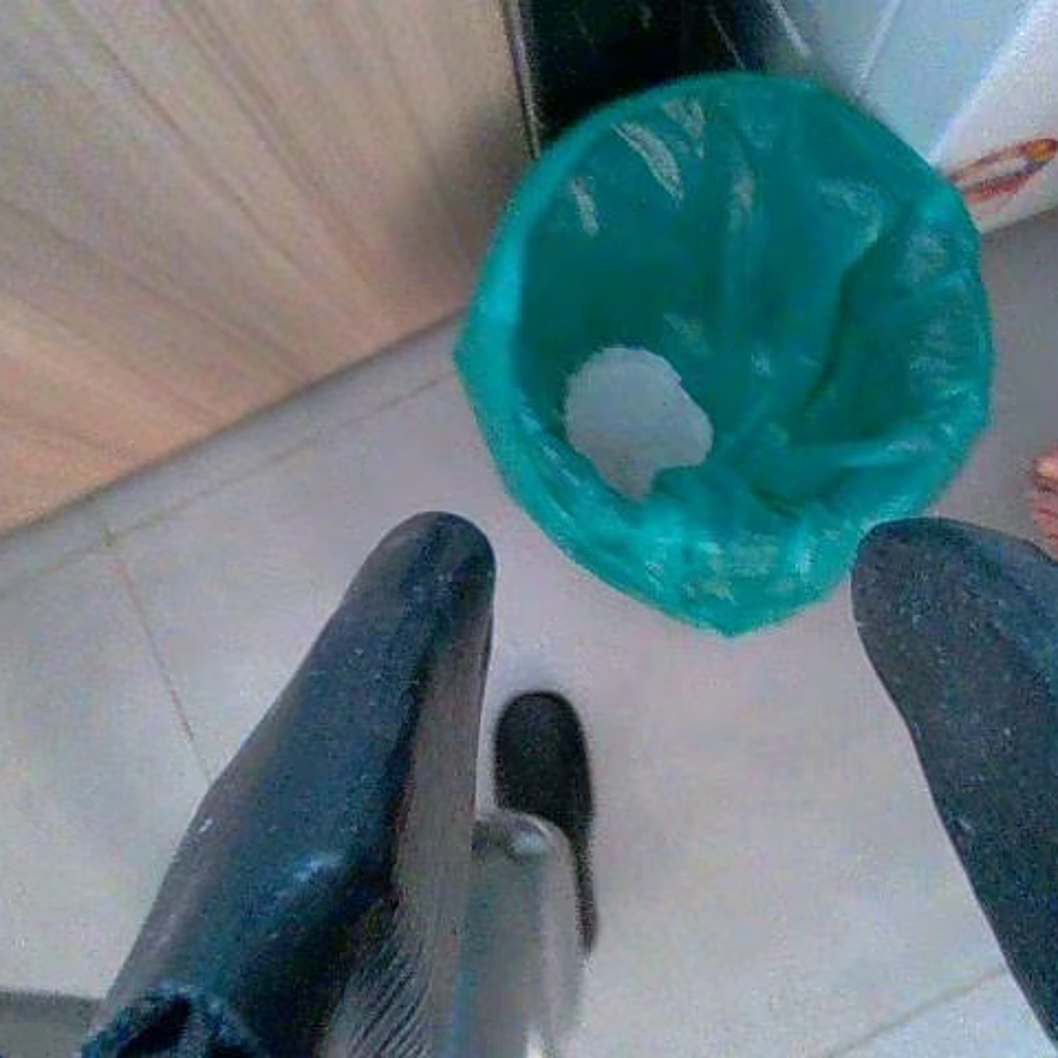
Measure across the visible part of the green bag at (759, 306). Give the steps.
Actual size ≈ 27.9 cm
Endpoints: (540, 526), (914, 152)
Size in pixels = √((914 − 540)² + (526 − 152)²) = 529 px
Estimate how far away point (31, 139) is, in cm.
35.6
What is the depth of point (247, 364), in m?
0.619
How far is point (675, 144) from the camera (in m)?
0.477
